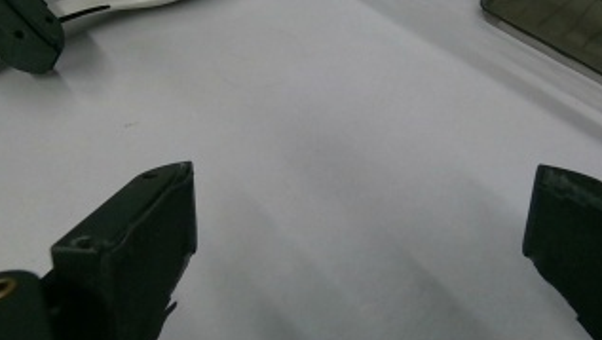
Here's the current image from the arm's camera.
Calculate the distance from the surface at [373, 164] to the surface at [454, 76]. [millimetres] 58 mm
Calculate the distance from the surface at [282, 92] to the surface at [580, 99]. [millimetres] 119 mm
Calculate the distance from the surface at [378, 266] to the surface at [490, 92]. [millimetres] 89 mm
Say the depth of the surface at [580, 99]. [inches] 6.2 in
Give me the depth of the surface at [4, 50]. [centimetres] 15.9 cm
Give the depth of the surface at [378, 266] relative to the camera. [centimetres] 12.4 cm
